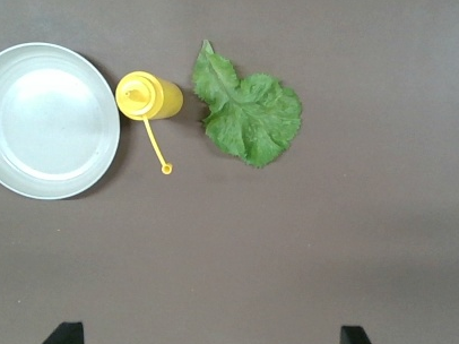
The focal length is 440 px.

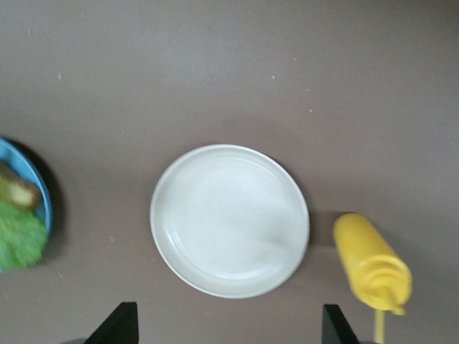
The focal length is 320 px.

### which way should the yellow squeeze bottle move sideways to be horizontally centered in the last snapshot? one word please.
left

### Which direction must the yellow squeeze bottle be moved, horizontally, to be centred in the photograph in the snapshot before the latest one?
right

